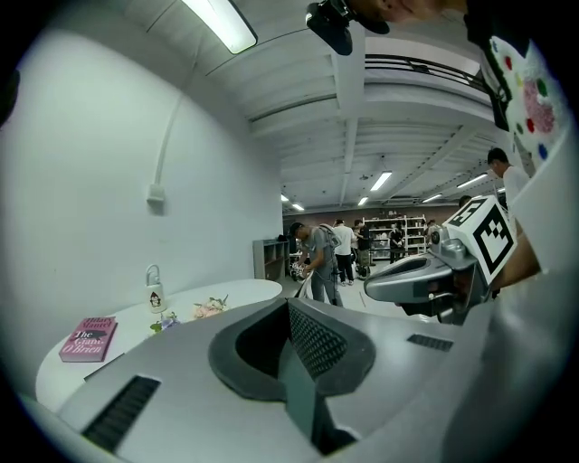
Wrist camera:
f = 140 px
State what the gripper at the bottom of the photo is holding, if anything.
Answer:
The gripper does not appear to be holding anything.
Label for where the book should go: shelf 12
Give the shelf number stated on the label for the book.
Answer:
The book should go on shelf 12.
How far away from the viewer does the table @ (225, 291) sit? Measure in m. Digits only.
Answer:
0.74
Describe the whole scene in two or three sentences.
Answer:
A wide-angle view shows a large indoor room with white walls, a white ceiling and strip lights. A white table with a rounded edge stands against the left wall, holding a pink book, a small light-coloured item with a loop on top and some flowers. Several people are standing in the background near shelves, and part of another gripper device with a black-and-white marker is on the right.
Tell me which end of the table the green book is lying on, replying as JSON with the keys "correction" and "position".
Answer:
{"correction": "The book is pink, not green.", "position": "left end of the table"}
